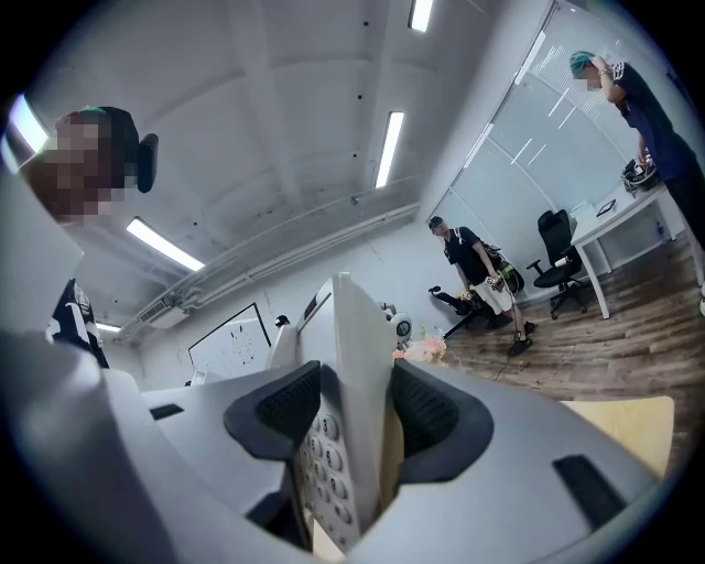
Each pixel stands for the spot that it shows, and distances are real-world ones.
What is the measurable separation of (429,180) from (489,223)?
1552 mm

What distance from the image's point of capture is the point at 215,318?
3.064 m

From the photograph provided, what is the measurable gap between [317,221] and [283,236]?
875 millimetres

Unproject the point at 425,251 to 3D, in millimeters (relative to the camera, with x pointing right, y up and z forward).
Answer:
(1644, 662, 3736)

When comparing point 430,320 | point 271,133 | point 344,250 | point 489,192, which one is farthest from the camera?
point 344,250

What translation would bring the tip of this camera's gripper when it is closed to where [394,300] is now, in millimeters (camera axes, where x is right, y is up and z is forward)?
(817, -374, 3299)

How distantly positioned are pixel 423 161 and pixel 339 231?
91.01 inches

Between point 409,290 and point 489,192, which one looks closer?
point 489,192

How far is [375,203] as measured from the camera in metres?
3.966

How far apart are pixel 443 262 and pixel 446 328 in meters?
1.510

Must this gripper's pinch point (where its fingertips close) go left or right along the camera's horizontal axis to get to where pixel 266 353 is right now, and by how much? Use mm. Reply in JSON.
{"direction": "left", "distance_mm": 772}

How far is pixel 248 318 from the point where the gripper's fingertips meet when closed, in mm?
1625

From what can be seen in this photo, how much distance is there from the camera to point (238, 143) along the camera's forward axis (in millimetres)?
1677

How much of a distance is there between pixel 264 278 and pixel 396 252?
118.39 inches

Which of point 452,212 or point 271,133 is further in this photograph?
point 452,212

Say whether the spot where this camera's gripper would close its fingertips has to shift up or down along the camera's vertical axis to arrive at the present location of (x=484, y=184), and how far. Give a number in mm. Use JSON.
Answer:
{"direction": "up", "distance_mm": 1572}

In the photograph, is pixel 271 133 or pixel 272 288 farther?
pixel 272 288

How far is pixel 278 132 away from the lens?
1.854 m

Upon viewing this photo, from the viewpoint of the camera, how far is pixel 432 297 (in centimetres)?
343.2

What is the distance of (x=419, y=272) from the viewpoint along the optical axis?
141.25 inches

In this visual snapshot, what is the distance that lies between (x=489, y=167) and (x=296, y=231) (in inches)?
155.11

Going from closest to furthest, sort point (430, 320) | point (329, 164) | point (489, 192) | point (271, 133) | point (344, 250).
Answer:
point (271, 133) → point (489, 192) → point (329, 164) → point (430, 320) → point (344, 250)

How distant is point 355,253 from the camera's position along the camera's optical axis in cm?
369.8

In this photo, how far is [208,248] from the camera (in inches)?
113.06

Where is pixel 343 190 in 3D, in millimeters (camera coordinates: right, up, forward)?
(-298, 2077, 3576)

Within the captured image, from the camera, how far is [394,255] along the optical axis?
371.8 cm

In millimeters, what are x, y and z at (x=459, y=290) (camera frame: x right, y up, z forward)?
(2376, -242, 3455)
